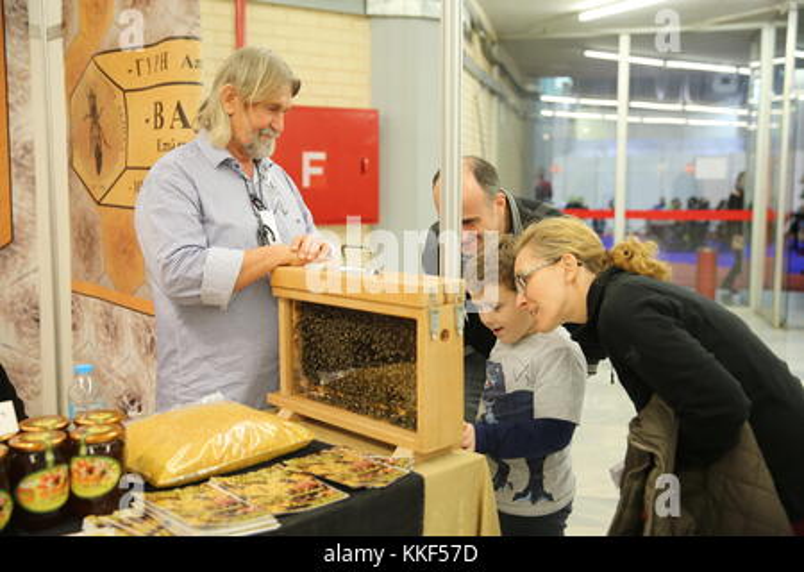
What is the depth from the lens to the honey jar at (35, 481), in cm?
103.7
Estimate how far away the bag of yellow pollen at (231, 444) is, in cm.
125.0
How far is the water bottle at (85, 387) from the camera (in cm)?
153.6
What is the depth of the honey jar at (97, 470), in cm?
108.1
